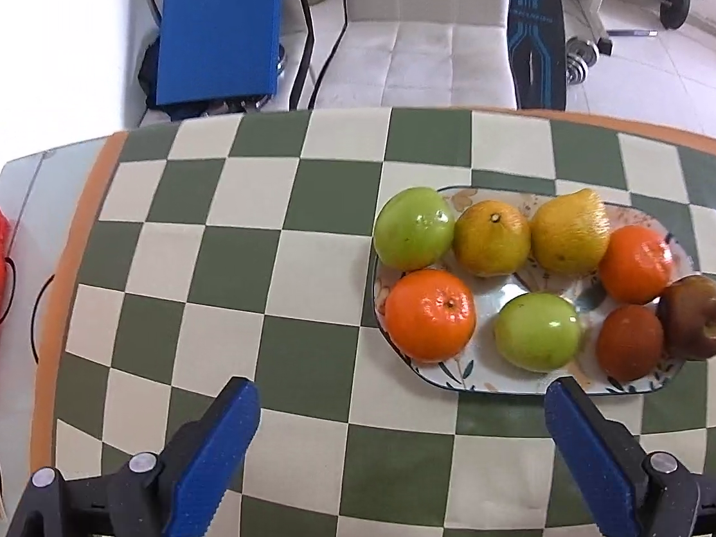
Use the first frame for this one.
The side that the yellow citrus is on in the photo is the right.
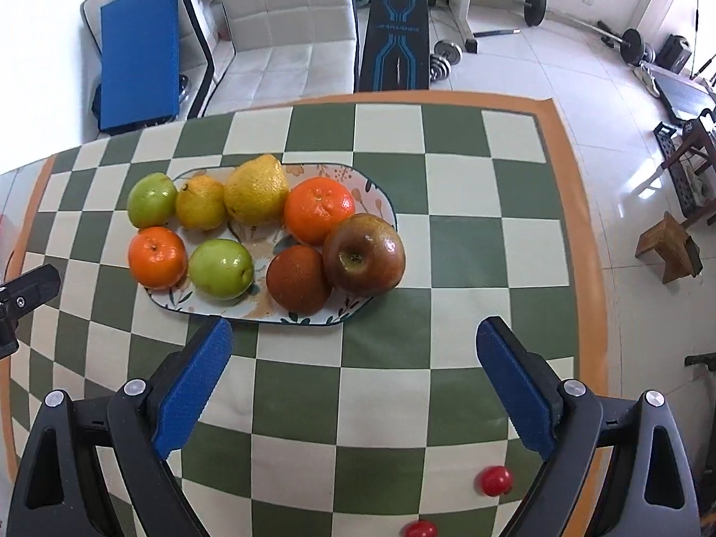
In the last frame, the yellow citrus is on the left.
